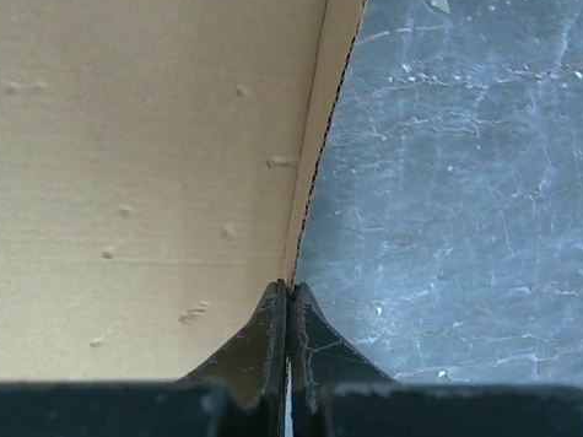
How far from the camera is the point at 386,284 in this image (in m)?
0.263

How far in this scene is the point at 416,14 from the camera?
0.190 m

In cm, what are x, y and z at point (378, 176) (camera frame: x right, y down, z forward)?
(4.1, -2.0, 22.7)

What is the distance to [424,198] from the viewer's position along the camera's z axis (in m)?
0.236

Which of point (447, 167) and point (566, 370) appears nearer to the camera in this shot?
point (447, 167)

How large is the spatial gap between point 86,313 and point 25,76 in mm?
115

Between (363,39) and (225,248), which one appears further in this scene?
(225,248)

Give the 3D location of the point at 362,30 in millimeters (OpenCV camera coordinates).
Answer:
(28, -74, 191)

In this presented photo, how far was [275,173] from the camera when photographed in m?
0.214

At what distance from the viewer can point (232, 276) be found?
24.2 centimetres

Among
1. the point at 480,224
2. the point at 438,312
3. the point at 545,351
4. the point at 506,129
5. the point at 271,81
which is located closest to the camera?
the point at 271,81

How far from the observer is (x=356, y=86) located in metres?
0.203

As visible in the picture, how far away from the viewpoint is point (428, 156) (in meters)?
0.224

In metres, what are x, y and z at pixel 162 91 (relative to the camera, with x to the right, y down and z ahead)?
(-0.050, -0.049, 0.189)

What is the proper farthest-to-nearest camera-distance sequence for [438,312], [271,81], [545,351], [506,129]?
1. [545,351]
2. [438,312]
3. [506,129]
4. [271,81]

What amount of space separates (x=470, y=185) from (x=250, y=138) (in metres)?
0.112

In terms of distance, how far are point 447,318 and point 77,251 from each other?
20.7 cm

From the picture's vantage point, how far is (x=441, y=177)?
0.759 ft

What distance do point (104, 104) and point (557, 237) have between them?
23.7cm

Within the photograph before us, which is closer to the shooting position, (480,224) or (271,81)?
(271,81)

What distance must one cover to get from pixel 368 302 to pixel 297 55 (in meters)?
0.143

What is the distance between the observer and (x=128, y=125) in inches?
7.64

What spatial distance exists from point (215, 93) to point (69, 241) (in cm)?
9.4
